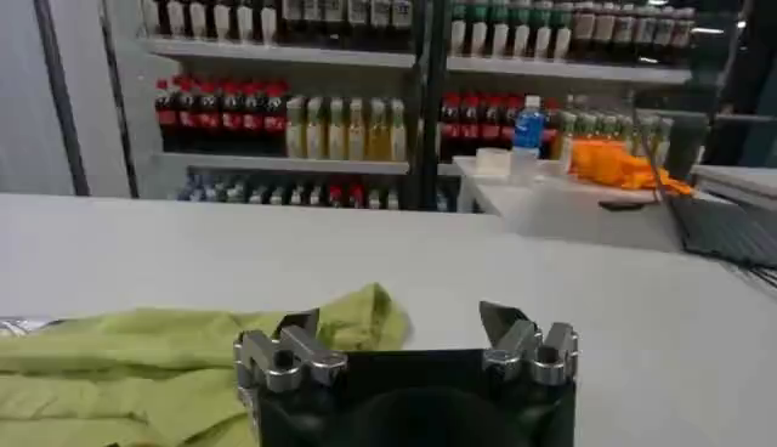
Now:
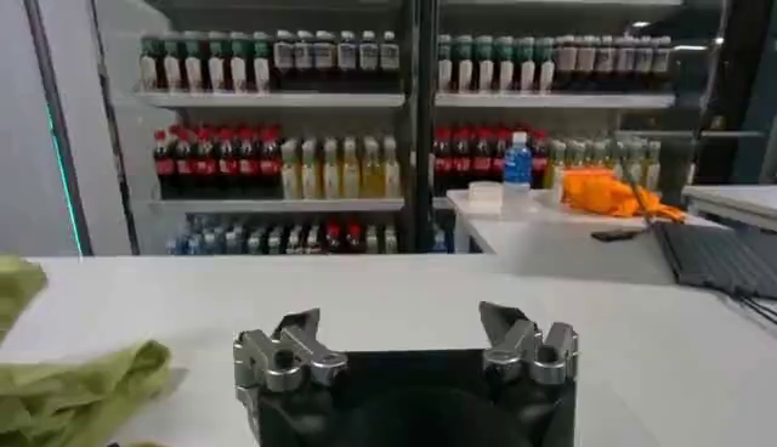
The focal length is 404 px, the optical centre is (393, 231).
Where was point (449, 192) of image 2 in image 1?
[456, 158]
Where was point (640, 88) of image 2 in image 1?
[657, 62]
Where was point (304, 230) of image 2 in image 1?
[306, 190]
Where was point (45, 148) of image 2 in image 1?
[42, 95]
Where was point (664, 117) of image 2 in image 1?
[678, 96]
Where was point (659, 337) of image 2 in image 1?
[666, 298]
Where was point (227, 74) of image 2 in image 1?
[233, 23]
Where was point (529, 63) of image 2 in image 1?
[546, 29]
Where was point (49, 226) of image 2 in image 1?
[47, 176]
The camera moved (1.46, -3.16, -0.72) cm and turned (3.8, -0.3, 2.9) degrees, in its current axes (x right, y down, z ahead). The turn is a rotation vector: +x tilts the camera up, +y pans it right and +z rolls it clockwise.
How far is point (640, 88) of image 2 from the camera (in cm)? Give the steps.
In image 1: (657, 62)
Lens distortion: small
Corrected for the turn = (657, 62) rotated by (-3.8, 0.3, -2.9) degrees = (645, 79)
Shift in y = 79 - 88 = -9 px, too small to triangulate
Estimated depth ~ 147.7 cm
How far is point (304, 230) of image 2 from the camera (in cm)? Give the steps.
In image 1: (306, 190)
Lens distortion: small
Corrected for the turn = (306, 190) rotated by (-3.8, 0.3, -2.9) degrees = (307, 221)
Shift in y = 221 - 230 = -9 px, too small to triangulate
Estimated depth ~ 158.7 cm
